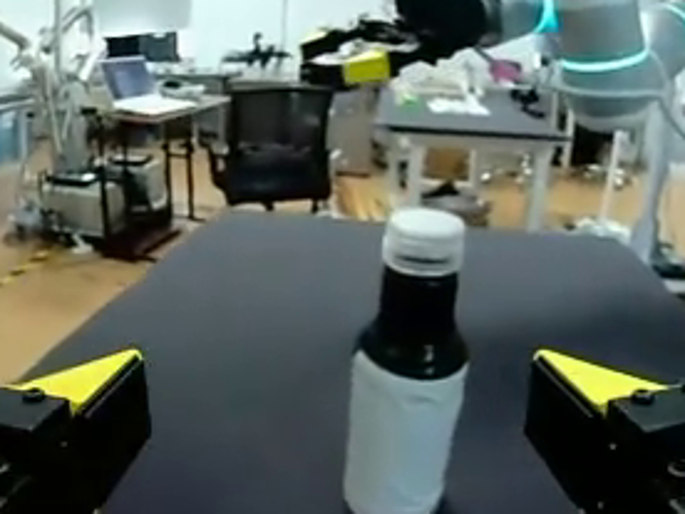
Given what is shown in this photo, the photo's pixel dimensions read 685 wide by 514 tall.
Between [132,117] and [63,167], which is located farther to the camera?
[63,167]

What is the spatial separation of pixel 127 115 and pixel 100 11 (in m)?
2.985

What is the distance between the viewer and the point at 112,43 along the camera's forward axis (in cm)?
405.4

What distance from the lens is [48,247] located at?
236.5cm

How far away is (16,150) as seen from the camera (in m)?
3.549

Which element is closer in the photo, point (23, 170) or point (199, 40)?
point (23, 170)

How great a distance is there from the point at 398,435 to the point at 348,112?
3094mm

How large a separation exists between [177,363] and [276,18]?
3.942m

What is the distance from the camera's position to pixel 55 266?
2.178 m

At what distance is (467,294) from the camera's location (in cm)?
61.9

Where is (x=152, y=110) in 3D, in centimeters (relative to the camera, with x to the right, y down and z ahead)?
(-75.1, -55.9, 192.0)

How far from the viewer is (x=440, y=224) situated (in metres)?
0.253

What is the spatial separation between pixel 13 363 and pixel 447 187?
7.000 feet

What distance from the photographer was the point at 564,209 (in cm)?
341.7

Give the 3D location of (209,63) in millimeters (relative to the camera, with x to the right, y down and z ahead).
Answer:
(-1114, -1590, 4074)

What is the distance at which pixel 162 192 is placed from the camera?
104.44 inches

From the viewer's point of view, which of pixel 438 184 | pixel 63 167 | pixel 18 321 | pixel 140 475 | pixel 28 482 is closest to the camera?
pixel 28 482

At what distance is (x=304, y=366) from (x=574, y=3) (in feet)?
1.459

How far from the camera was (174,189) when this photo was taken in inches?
124.63

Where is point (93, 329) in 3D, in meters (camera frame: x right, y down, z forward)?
(-0.251, 0.082, 0.493)

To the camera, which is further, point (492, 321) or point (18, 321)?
point (18, 321)

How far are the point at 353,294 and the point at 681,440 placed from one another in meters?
0.544

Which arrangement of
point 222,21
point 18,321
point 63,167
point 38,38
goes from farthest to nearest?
point 222,21
point 63,167
point 38,38
point 18,321
